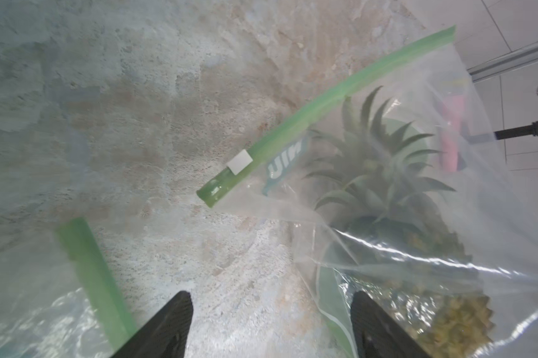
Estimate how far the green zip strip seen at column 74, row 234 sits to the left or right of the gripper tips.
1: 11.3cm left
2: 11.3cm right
1
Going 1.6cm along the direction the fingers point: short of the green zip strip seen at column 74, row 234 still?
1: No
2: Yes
2
